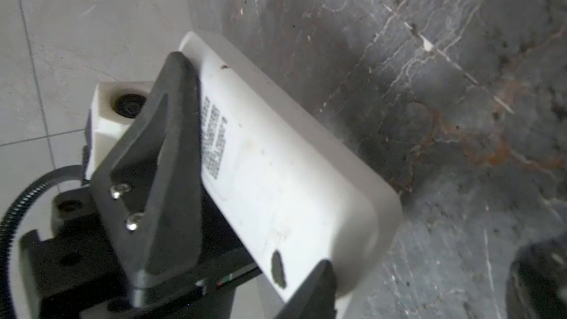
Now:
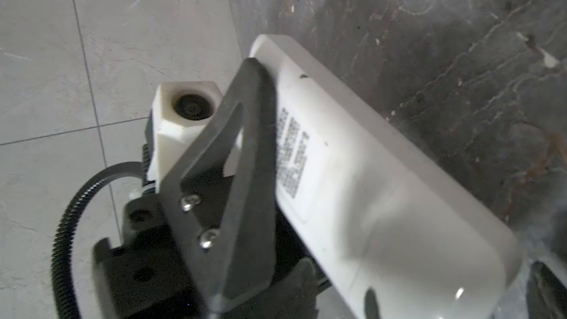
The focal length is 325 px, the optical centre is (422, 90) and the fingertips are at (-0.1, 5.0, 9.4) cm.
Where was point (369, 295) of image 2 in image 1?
[275, 256]
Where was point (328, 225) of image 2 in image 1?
[243, 200]
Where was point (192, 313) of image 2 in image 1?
[119, 294]
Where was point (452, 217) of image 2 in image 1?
[339, 180]
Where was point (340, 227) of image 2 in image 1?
[253, 200]
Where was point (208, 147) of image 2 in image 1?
[137, 138]
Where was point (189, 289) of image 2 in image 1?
[116, 272]
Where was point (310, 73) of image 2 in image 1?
[231, 64]
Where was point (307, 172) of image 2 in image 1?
[225, 153]
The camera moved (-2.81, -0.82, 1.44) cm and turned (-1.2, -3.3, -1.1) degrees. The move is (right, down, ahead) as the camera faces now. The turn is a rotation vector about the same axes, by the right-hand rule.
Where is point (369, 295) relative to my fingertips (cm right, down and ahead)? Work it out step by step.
In image 1: (275, 256)
Lens distortion: small
With the camera's turn undone = (275, 256) rotated by (1.2, 3.3, 1.1) degrees = (295, 241)
Disparity in x = 295 - 369 = -74 px
Pixels from centre = 295 - 422 = -127 px
Depth = (focal length × move right - pixels from centre × move ahead) / disparity = (325 × (-2.81) - (-127) × 1.44) / (-74) = (-913.25 - (-182.88)) / (-74) = -730.37 / (-74) = 9.9 cm
Right of the camera ≈ -1.6 cm
Down from the camera ≈ 5.8 cm
Offset = (right, down, depth) - fingertips = (-1.6, 5.8, 9.9) - (-0.1, 5.0, 9.4) = (-1.5, 0.8, 0.5) cm
Between the fingers? yes
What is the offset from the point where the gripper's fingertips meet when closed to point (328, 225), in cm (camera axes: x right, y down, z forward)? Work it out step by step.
In image 1: (243, 200)
Lens distortion: small
With the camera's turn undone = (243, 200) rotated by (1.2, 3.3, 1.1) degrees = (266, 186)
Disparity in x = 266 - 328 = -62 px
Pixels from centre = 266 - 422 = -156 px
Depth = (focal length × move right - pixels from centre × move ahead) / disparity = (325 × (-2.81) - (-156) × 1.44) / (-62) = (-913.25 - (-224.64)) / (-62) = -688.61 / (-62) = 11.1 cm
Right of the camera ≈ -3.2 cm
Down from the camera ≈ 4.3 cm
Offset = (right, down, depth) - fingertips = (-3.2, 4.3, 11.1) - (-0.1, 5.0, 9.4) = (-3.1, -0.7, 1.7) cm
Between the fingers? no
